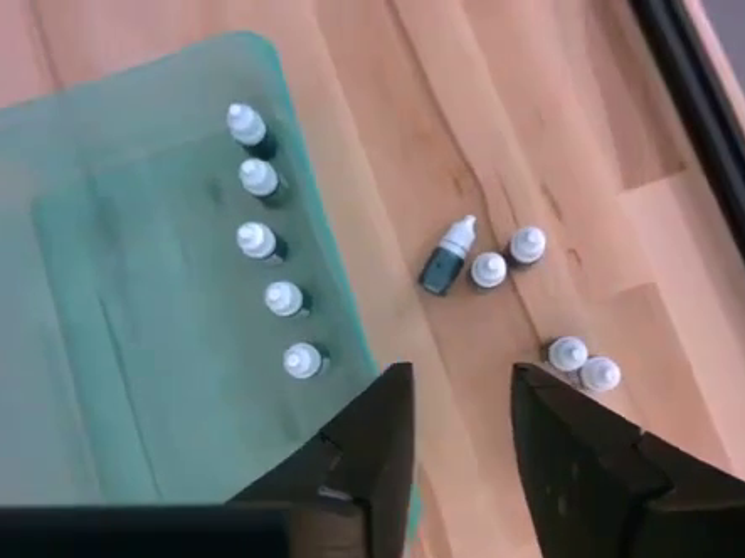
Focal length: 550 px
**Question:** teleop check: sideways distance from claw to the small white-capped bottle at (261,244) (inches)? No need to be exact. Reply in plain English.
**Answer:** 4 in left, roughly.

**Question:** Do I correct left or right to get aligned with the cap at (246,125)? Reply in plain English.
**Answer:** Left, no doubt.

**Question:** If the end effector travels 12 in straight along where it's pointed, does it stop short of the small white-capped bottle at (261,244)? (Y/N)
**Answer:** N

